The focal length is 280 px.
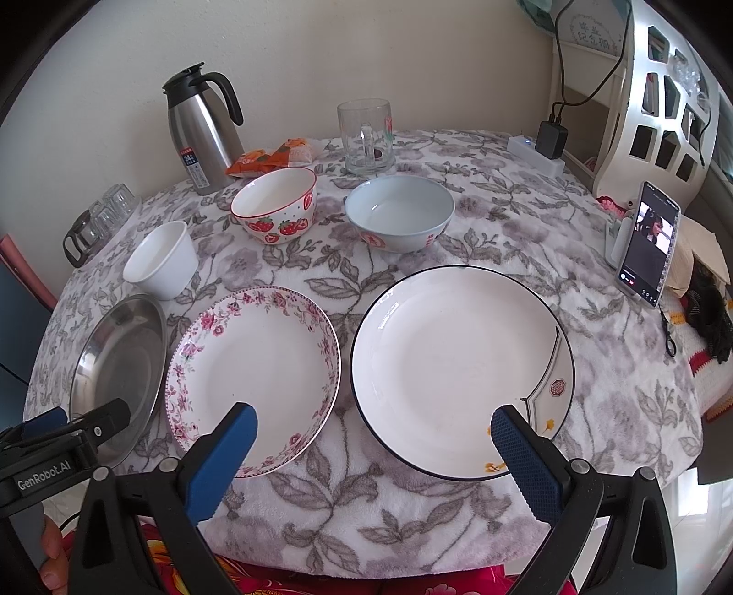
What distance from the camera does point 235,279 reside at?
12.28 inches

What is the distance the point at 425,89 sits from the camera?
43.8cm

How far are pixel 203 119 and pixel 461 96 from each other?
529 millimetres

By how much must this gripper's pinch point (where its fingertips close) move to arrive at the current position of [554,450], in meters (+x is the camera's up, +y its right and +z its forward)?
(-0.003, 0.055, -0.062)

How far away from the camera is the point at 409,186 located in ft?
0.988

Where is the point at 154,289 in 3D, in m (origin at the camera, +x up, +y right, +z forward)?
(0.042, -0.277, 0.280)

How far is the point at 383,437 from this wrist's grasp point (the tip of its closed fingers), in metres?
0.066

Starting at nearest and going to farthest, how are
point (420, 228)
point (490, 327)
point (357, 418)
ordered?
point (357, 418), point (490, 327), point (420, 228)

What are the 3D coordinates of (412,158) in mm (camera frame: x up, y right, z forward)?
(280, 70, 419)

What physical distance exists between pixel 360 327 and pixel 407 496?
0.451 ft

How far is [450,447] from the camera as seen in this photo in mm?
193

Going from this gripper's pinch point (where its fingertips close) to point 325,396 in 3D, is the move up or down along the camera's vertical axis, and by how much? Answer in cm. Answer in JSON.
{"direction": "down", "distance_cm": 2.2}

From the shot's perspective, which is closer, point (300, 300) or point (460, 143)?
point (300, 300)

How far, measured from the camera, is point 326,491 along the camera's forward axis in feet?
0.607

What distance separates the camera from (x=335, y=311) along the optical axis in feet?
0.886

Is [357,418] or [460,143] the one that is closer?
[357,418]

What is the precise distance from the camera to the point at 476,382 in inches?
8.61

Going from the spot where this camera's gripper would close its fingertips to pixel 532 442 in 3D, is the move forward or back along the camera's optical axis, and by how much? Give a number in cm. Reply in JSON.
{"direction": "back", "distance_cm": 5.6}

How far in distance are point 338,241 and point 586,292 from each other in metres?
0.297

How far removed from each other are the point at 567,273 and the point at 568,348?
0.122 m

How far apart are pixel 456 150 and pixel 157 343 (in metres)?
0.565

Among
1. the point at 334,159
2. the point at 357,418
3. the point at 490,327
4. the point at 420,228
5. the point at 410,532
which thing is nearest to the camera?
the point at 410,532

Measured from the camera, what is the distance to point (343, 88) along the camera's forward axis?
43.6 centimetres

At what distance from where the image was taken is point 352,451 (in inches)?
7.91

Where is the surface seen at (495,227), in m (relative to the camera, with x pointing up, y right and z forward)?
(0.118, 0.154, 0.311)

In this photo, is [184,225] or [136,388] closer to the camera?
[136,388]

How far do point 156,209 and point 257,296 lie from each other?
514mm
